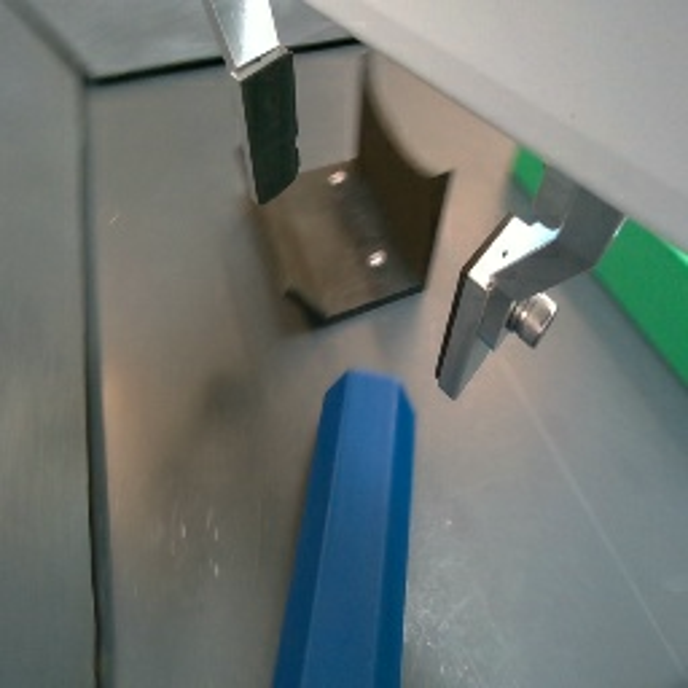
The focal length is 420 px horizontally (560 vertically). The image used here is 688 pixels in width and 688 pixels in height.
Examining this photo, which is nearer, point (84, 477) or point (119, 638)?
point (119, 638)

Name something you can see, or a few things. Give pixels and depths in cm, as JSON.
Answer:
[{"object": "fixture", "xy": [350, 229], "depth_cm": 31.8}]

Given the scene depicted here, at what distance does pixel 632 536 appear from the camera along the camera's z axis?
0.22 metres

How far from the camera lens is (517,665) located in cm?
19.2

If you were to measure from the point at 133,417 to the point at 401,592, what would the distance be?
167 mm

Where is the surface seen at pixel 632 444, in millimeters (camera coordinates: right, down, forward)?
(178, 46, 249)

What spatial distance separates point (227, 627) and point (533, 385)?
207 millimetres

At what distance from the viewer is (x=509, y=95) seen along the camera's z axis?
0.217 feet

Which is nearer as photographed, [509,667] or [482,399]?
[509,667]

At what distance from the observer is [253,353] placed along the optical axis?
0.882 ft

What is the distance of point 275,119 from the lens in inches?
6.38

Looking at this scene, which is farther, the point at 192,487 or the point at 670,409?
the point at 670,409

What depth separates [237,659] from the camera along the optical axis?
18.8 centimetres

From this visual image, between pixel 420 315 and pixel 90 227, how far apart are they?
9.96 inches

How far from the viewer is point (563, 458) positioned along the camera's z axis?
0.24 meters

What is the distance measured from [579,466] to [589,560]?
0.04m

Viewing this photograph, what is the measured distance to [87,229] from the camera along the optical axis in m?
0.32

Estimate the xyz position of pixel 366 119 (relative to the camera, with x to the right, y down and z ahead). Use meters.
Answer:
(0.024, -0.130, 0.322)
